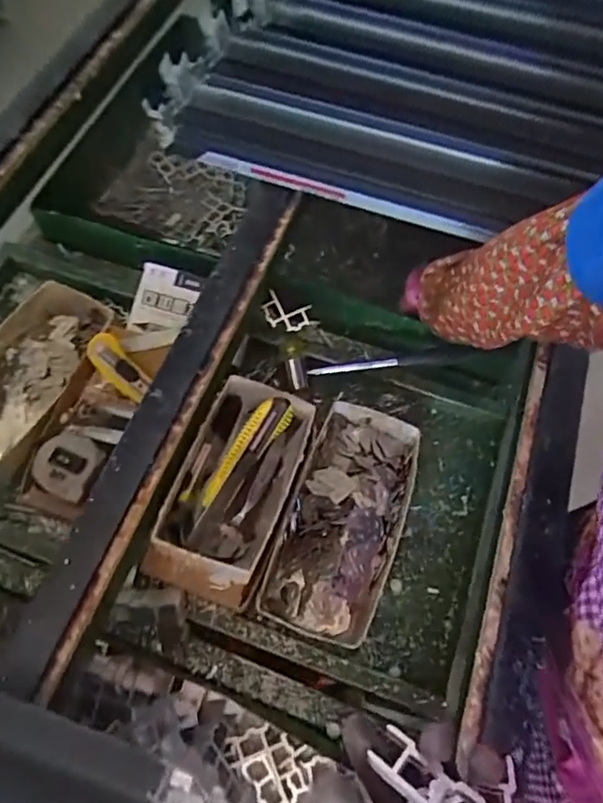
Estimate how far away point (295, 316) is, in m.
0.705
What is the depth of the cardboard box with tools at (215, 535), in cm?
54.0
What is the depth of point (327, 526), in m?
0.578
